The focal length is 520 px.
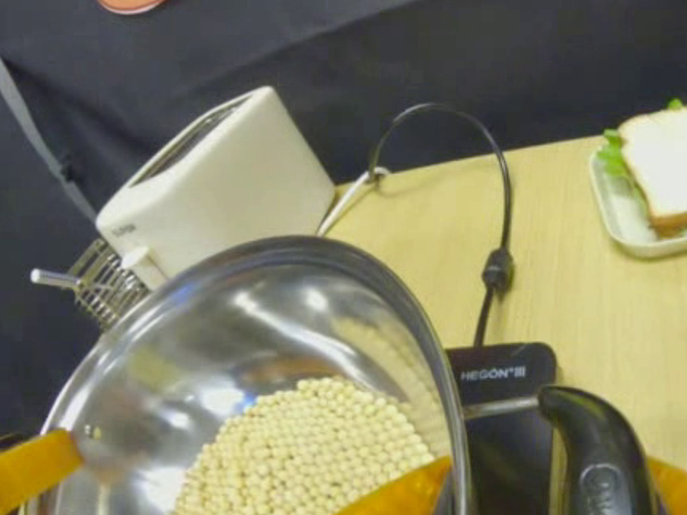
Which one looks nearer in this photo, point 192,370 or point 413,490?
point 413,490

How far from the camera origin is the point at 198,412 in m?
0.296

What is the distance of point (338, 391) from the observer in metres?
0.251

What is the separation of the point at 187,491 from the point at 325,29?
0.560 metres

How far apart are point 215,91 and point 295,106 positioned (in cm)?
12.4

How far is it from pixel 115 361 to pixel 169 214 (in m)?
0.138

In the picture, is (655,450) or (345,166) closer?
(655,450)

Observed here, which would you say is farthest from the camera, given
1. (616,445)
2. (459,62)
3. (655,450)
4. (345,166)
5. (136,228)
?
(345,166)

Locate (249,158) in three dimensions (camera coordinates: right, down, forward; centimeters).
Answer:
(-9.1, -10.0, 46.3)

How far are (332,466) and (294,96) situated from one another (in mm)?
561

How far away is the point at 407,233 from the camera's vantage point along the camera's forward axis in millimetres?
474

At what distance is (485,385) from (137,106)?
71.1 centimetres

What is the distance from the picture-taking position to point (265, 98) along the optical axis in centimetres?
49.9

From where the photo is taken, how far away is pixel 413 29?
0.547 m

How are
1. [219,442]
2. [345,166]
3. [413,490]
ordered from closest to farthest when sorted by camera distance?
[413,490] < [219,442] < [345,166]

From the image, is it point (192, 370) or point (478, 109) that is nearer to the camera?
point (192, 370)

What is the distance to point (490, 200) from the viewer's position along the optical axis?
0.452m

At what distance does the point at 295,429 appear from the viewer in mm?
249

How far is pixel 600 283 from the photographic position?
0.314 meters

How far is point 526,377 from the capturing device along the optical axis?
8.90 inches

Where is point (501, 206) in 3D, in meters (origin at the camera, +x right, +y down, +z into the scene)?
(0.138, -0.052, 0.436)

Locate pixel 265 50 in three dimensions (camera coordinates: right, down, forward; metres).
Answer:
(-0.122, -0.297, 0.622)

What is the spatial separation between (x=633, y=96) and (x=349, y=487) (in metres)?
0.556
